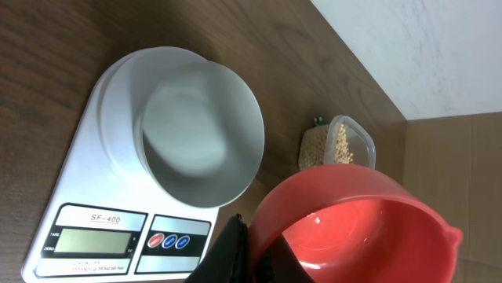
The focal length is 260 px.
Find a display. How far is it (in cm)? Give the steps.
Position in the image: (79, 240)
Edges: (91, 252), (93, 230)
Span in the image = sqrt((93 - 91)^2 + (252 - 230)^2) = 22 px
True span: about 1.8 cm
Depth = focal length * true span / span in the image = 260 * 1.8 / 22 = 21.3 cm
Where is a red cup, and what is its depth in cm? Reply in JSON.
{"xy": [366, 236], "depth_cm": 10.1}
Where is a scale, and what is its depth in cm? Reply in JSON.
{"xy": [121, 234], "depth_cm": 21.6}
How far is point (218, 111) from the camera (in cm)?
25.5
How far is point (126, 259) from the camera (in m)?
0.221
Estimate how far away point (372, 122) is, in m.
0.669
